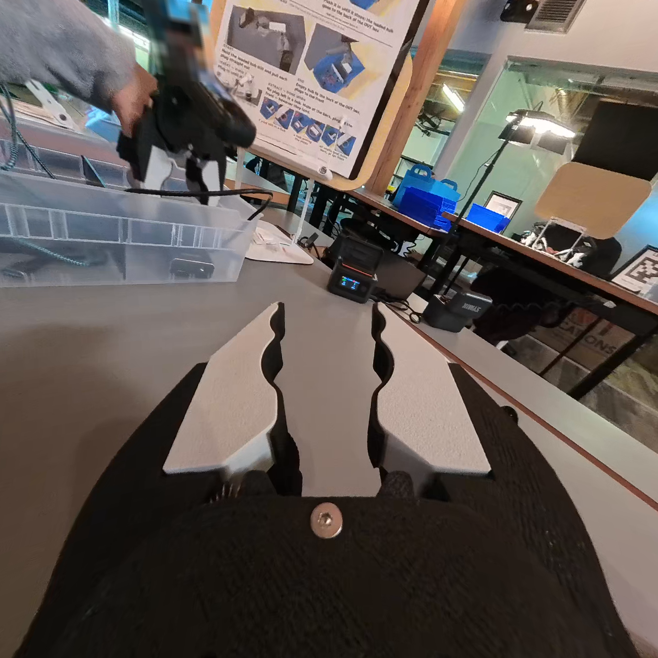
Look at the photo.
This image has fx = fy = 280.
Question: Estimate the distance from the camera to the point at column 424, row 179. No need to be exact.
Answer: ~2.0 metres

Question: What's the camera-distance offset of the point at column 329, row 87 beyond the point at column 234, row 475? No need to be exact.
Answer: ~0.4 metres

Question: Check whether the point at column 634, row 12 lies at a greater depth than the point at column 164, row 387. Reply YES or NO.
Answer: YES

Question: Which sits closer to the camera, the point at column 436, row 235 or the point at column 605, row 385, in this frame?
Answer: The point at column 436, row 235

